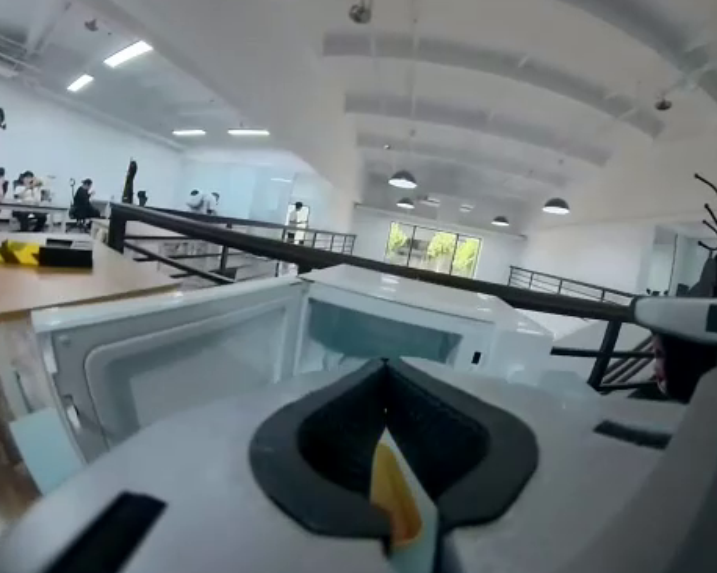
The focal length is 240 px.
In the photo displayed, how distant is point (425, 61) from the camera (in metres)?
2.297

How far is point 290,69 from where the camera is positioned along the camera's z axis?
7.282 ft

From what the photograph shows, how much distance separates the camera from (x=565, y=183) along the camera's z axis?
4437 mm

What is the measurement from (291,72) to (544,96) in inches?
153.10

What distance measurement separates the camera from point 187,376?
0.787ft

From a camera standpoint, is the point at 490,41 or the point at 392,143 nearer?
the point at 490,41

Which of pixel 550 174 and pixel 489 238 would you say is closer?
pixel 550 174

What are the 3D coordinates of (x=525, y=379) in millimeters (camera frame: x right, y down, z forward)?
(262, 161, 326)

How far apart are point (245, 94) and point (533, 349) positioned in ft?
9.552

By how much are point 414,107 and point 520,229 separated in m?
4.683

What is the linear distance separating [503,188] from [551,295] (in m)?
6.184

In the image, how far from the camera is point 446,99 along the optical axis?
3246mm

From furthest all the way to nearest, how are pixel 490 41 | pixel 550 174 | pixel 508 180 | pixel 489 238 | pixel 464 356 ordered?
pixel 489 238
pixel 508 180
pixel 550 174
pixel 490 41
pixel 464 356

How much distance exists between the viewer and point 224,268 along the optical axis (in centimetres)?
259.9

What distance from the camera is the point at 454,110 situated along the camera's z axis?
3.528 metres

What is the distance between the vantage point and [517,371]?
328mm

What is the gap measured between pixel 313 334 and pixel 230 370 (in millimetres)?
278

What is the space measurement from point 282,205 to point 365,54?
3.415 metres

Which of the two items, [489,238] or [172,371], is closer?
[172,371]

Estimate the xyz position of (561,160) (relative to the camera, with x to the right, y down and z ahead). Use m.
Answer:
(4.622, -2.713, 3.752)

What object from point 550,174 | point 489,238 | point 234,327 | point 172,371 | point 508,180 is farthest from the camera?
point 489,238

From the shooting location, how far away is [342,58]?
2664 mm

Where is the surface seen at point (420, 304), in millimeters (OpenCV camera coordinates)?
(105, 32, 398)
